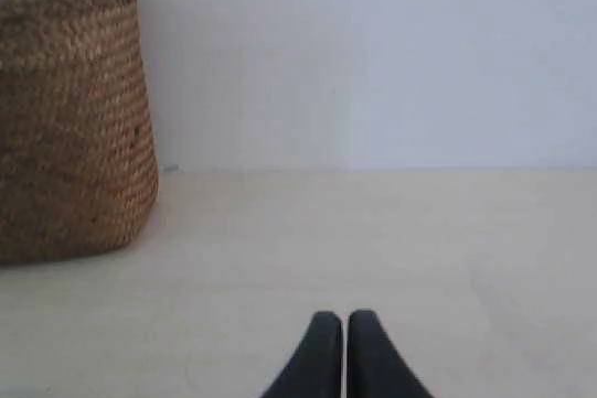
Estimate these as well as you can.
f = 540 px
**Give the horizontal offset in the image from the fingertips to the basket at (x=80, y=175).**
0.235 metres to the left

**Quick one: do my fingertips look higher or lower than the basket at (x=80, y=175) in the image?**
lower

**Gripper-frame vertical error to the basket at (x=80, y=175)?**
0.075 metres down

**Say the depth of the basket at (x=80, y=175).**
0.483 metres

